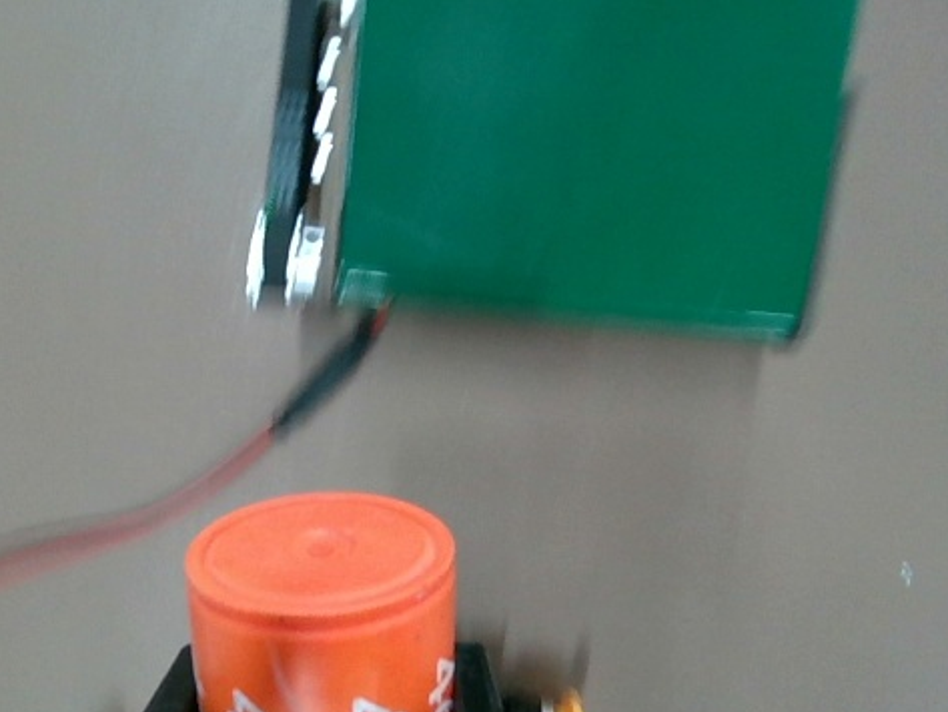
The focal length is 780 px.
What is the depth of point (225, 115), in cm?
30.5
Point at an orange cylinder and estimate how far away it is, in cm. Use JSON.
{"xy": [321, 592], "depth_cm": 11.9}
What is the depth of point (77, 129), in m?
0.306
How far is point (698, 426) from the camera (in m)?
0.323
